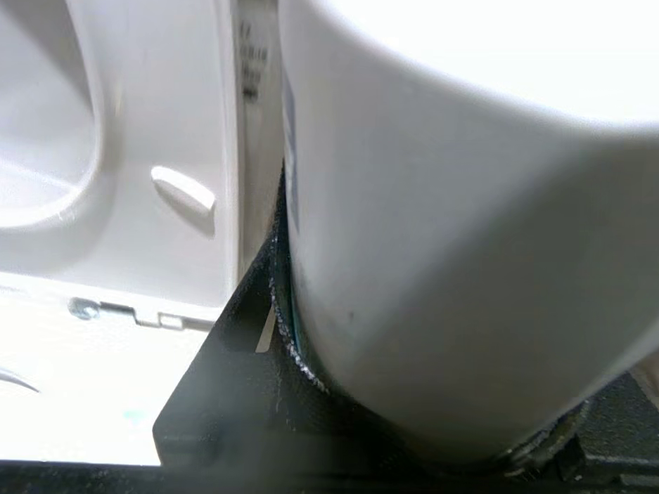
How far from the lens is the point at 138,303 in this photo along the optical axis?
0.395 m

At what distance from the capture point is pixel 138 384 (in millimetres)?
401

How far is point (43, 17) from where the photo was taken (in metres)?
0.255

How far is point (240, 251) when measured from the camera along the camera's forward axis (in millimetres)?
351

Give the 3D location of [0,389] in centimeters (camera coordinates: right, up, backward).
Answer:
(-28.7, -12.5, -40.9)

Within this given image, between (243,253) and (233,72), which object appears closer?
(233,72)

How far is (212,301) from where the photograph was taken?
392 millimetres

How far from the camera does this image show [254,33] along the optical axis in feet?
0.858

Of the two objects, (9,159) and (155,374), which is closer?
(9,159)

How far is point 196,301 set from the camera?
1.290 ft

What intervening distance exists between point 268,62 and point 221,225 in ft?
0.383

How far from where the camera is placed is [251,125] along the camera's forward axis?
303 mm

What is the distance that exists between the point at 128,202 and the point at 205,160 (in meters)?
0.074

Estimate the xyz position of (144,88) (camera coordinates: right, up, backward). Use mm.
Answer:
(-105, 91, -263)

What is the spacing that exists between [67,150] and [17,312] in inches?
7.07

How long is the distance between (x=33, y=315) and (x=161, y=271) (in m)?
0.134

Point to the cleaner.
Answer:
[465, 237]

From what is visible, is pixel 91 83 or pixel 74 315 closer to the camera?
pixel 91 83
